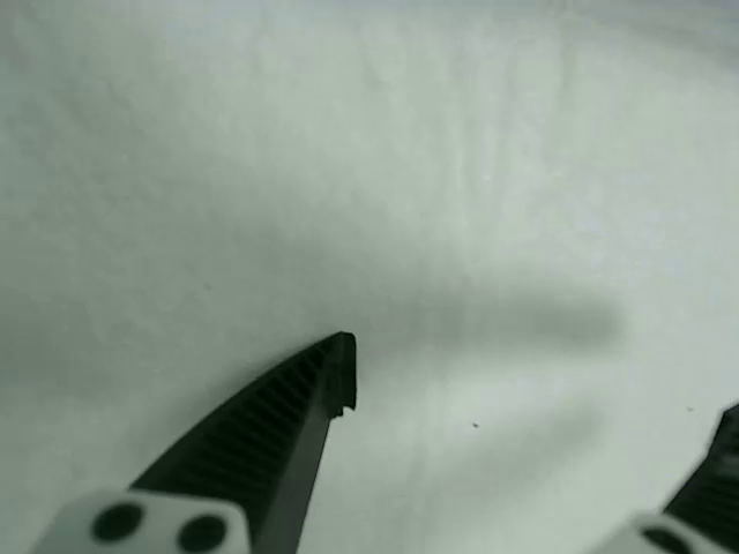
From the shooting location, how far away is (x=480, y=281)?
0.118 m

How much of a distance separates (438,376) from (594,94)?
7.0 cm

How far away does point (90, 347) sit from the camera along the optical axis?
11.5 cm

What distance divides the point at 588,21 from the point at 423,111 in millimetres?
38

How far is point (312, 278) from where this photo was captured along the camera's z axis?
115mm

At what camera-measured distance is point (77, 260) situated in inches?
4.33

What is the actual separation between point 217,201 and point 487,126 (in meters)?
0.059

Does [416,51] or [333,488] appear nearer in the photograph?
[416,51]

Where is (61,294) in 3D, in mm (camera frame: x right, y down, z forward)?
(-64, 5, 111)

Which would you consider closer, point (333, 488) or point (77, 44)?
point (77, 44)

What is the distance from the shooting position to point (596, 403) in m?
0.129

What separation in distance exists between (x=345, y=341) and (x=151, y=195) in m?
0.051

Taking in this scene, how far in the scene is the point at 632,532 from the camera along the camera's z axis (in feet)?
0.234

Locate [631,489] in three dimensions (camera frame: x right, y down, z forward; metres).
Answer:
(0.069, 0.057, 0.136)

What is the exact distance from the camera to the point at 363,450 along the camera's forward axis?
126mm

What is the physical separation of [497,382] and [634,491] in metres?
0.050

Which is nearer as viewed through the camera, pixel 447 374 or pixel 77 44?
pixel 77 44

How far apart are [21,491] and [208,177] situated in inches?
3.37

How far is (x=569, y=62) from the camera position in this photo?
0.355 feet

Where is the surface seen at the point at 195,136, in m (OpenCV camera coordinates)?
(-0.034, -0.027, 0.106)

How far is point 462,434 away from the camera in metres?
0.127
